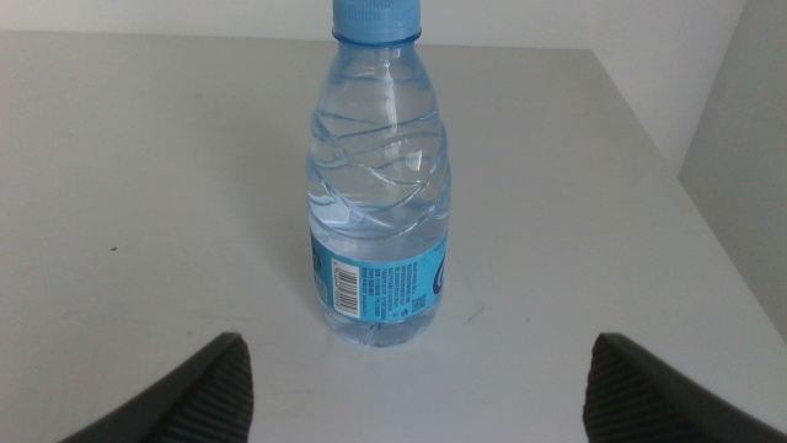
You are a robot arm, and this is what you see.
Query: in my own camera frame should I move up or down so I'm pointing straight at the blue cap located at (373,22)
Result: up
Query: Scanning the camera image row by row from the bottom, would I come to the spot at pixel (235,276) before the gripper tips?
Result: no
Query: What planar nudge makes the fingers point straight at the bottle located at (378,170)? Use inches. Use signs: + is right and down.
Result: [-0.5, -0.5]
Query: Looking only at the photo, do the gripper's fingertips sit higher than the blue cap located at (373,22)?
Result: no
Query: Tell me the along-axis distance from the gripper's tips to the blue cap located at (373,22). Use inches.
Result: 4.1
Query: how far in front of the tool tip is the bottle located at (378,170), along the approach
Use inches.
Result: 4.4
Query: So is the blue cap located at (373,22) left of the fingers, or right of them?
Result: left
